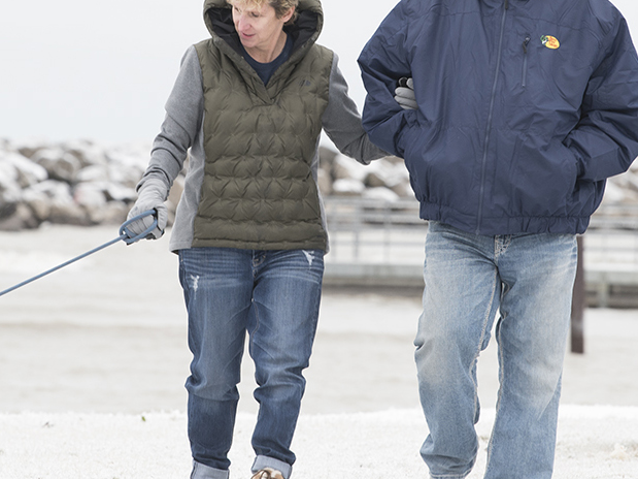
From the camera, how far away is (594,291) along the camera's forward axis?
34670mm

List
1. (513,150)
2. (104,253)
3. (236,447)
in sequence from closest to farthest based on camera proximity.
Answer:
(513,150), (236,447), (104,253)

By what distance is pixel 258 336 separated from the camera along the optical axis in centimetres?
676

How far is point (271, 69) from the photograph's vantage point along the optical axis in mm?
6788

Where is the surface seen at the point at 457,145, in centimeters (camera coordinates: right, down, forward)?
(37, -25, 641)

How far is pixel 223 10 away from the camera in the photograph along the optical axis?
682cm

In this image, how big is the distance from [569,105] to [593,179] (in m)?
0.22

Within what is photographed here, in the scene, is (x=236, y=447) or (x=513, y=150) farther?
(x=236, y=447)

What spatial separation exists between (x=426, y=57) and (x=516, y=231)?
566 millimetres

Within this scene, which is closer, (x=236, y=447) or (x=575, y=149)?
(x=575, y=149)

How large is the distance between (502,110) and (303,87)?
670mm

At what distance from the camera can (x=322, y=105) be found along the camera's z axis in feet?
22.2

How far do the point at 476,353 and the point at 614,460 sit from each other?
9.98 ft

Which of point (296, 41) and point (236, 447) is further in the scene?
point (236, 447)

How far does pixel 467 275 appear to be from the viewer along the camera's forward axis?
6.60m

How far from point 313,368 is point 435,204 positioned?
1632 cm

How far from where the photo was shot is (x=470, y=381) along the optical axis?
267 inches

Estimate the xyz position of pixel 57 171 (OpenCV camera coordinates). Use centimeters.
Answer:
(-653, -168, 5954)

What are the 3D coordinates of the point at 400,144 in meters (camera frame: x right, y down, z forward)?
(0.22, -0.26, 6.62)

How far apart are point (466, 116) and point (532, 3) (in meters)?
0.37

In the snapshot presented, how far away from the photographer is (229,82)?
22.2ft

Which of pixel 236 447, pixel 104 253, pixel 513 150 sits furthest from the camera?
pixel 104 253

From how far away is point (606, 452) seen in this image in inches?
399
